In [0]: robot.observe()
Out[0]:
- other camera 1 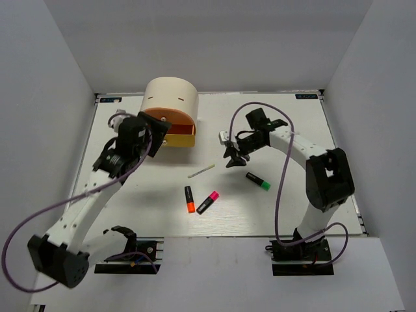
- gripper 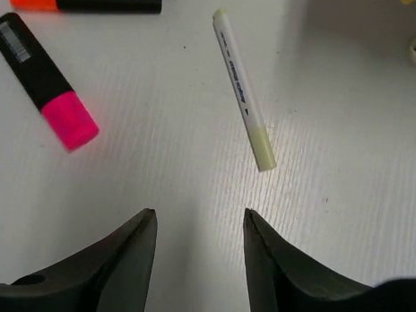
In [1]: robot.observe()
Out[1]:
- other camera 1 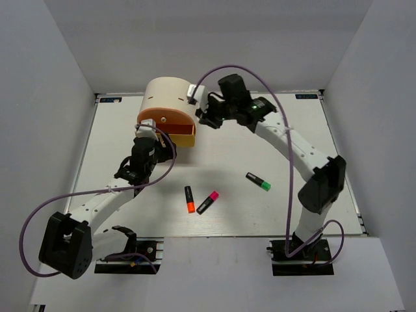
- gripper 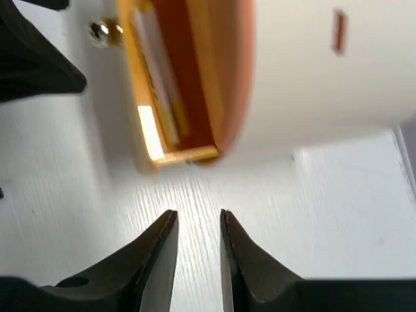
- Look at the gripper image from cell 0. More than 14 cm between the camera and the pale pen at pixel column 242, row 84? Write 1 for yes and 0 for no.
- 1
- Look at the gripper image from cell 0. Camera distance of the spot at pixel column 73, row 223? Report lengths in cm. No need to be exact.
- Approximately 24 cm
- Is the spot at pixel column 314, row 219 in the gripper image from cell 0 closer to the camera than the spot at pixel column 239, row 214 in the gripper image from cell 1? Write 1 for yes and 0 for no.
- 1
